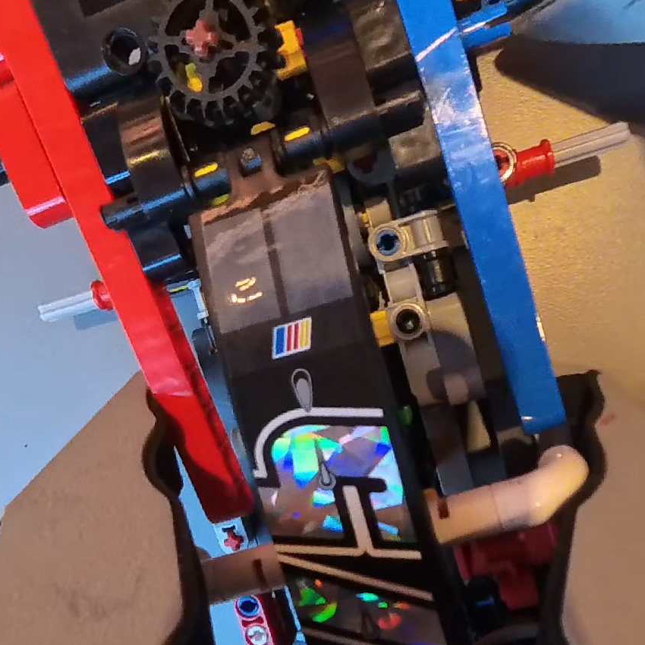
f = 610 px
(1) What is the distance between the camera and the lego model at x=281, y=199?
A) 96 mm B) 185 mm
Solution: A)
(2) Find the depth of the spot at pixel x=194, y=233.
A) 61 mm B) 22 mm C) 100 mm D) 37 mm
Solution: C)
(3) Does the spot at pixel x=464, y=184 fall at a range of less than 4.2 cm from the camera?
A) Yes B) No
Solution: B)
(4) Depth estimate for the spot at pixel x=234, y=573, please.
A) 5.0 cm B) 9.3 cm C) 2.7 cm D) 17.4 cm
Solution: B)
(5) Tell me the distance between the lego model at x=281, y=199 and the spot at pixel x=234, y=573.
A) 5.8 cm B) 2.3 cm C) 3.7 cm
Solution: A)
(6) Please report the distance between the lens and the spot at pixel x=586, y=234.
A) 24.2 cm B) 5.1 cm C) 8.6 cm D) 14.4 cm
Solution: D)
